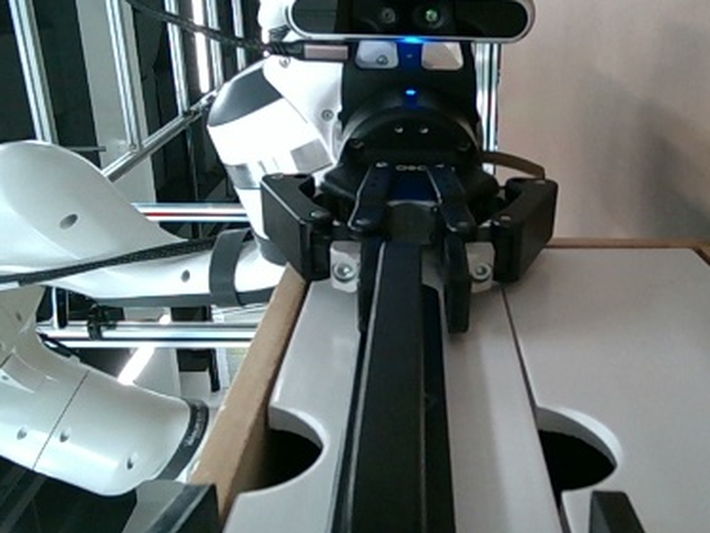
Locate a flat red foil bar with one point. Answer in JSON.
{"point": null}
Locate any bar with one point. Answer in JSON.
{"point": [393, 393]}
